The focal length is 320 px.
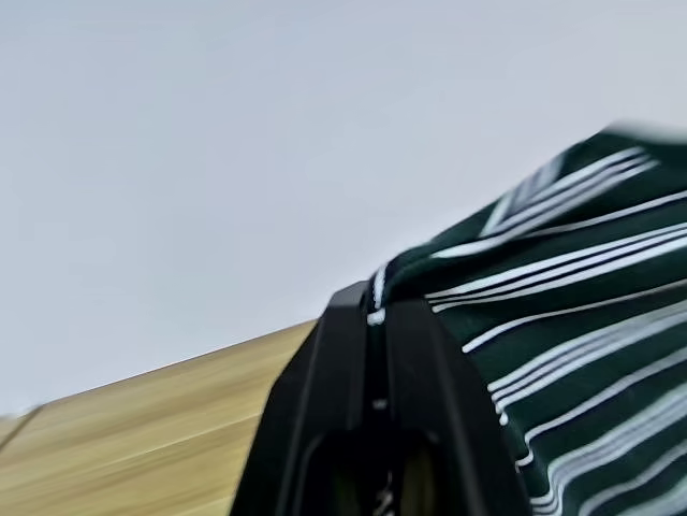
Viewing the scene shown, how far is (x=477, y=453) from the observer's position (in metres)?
0.049

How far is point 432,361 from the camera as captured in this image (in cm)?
6.3

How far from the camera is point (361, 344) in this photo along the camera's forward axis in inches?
2.60

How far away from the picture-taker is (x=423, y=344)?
6.6 centimetres

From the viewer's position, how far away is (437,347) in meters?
0.066

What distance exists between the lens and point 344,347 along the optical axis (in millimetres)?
66

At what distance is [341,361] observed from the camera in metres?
0.063

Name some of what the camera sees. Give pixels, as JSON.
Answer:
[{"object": "T-shirt", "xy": [557, 323]}]
